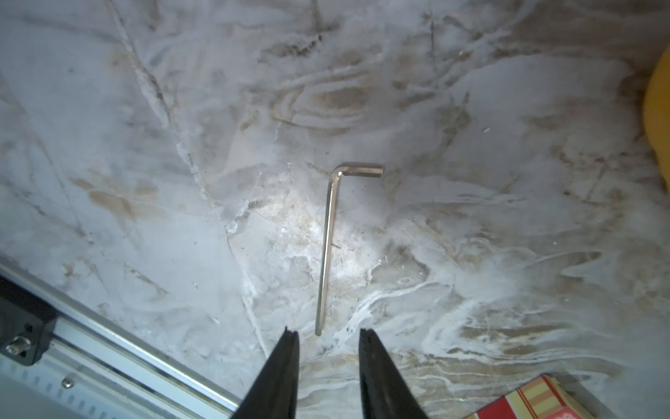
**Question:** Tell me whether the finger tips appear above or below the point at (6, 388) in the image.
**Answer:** above

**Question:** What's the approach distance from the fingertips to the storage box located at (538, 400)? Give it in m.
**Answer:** approximately 0.027 m

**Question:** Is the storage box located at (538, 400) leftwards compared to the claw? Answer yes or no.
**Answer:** no

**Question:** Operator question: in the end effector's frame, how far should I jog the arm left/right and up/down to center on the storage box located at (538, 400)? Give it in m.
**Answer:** right by 0.141 m and down by 0.092 m

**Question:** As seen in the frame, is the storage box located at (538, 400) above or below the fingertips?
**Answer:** below

